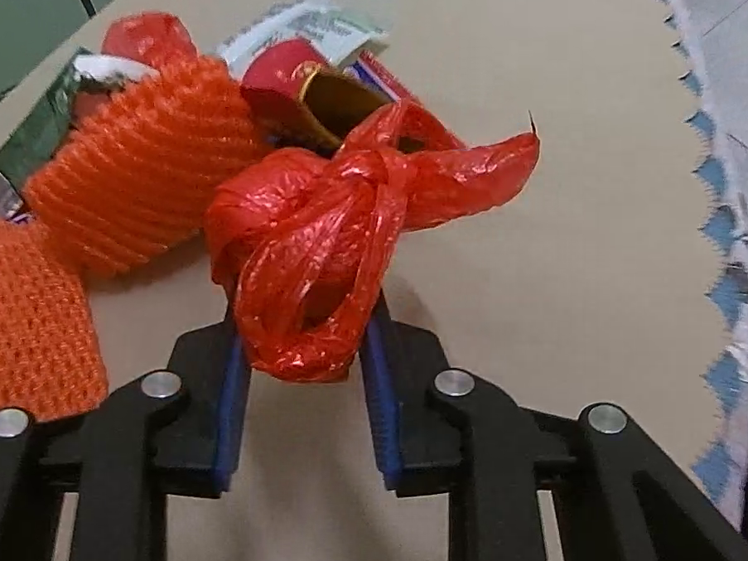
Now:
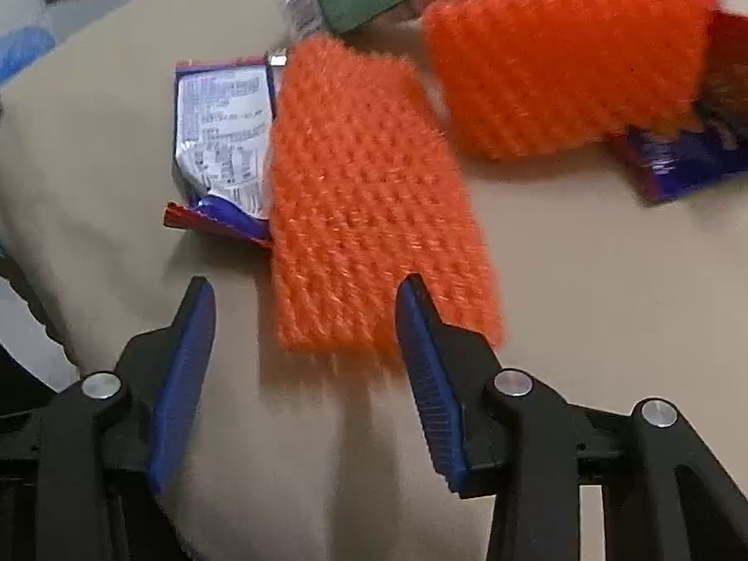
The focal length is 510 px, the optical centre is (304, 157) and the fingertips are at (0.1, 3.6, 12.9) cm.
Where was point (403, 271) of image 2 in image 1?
[21, 389]
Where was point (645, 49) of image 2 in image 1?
[173, 159]
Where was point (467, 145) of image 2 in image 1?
[98, 272]
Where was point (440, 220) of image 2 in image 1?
[52, 346]
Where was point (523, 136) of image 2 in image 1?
[120, 256]
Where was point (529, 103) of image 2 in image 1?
[109, 232]
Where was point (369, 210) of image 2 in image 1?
[5, 354]
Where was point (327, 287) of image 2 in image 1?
out of view
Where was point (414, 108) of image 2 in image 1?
[52, 256]
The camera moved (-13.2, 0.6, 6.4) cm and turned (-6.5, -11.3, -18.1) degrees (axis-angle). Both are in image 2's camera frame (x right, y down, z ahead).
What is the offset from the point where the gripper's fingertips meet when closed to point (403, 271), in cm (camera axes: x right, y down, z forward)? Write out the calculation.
In image 1: (21, 389)
Lens distortion: too large to triangulate
Depth by eye ≈ 13.9 cm
Right of the camera = (x - centre x) × depth / focal length = (403 - 304) × 13.9 / 510 = 2.7 cm
Down from the camera = (y - centre y) × depth / focal length = (271 - 157) × 13.9 / 510 = 3.1 cm
Offset = (right, down, depth) - fingertips = (2.7, 3.1, 13.9) - (0.1, 3.6, 12.9) = (2.6, -0.5, 1.0) cm
Between the fingers? maybe
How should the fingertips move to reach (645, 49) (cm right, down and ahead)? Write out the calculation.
In image 1: (173, 159)
Lens distortion: too large to triangulate
Depth by eye ≈ 15.3 cm
Right of the camera ≈ 12.5 cm
Down from the camera ≈ -3.9 cm
Offset = (right, down, depth) - fingertips = (12.5, -3.9, 15.3) - (0.1, 3.6, 12.9) = (12.4, -7.5, 2.4) cm
Between the fingers? no
